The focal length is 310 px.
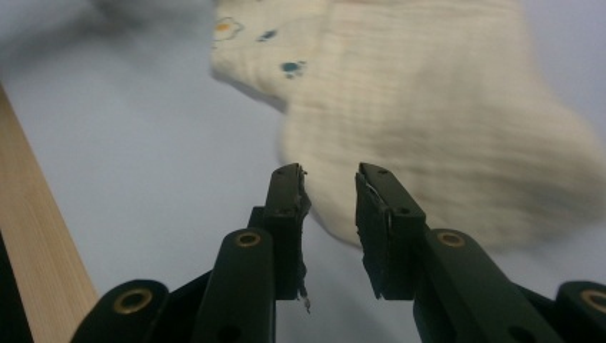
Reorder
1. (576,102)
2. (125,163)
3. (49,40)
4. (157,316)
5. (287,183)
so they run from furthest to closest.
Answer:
(49,40) > (125,163) > (576,102) > (287,183) > (157,316)

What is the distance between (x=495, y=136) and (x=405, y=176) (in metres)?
0.046

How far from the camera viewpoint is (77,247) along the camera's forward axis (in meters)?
0.178

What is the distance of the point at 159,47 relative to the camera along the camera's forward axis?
0.790ft

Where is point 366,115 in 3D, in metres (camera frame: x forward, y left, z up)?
(0.169, -0.035, 0.031)

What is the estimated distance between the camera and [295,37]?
0.682 ft

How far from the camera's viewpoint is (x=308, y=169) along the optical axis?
16.3 cm

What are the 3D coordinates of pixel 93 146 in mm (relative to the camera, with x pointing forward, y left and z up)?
(209, 141, 18)

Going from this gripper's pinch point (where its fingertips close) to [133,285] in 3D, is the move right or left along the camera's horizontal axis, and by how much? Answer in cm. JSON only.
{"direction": "left", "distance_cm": 4.2}

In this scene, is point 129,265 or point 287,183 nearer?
point 287,183

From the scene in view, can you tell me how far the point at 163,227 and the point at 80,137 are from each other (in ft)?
0.344

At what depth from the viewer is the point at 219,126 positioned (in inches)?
7.66

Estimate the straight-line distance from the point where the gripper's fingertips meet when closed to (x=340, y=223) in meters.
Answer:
0.036

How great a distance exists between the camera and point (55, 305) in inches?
6.82

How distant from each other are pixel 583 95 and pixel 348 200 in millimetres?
129

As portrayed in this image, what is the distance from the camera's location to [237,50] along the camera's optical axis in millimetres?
215

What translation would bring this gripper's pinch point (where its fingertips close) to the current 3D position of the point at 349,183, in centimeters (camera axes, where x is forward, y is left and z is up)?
(4.2, -1.5, 0.3)

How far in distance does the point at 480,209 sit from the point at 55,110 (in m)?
0.288

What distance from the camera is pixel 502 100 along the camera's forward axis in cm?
15.2

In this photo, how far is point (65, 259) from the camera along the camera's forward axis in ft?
0.603

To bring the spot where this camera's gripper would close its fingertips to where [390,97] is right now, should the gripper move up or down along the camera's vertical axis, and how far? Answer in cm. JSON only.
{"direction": "up", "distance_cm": 4.9}

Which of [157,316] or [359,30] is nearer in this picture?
[157,316]

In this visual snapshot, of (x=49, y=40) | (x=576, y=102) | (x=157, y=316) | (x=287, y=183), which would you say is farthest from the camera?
(x=49, y=40)

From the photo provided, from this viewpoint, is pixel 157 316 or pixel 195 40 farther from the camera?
pixel 195 40

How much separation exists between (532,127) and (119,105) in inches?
9.93

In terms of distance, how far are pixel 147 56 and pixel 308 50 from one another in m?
0.130

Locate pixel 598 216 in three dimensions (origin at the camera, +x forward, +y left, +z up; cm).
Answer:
(12.8, -12.3, -1.8)
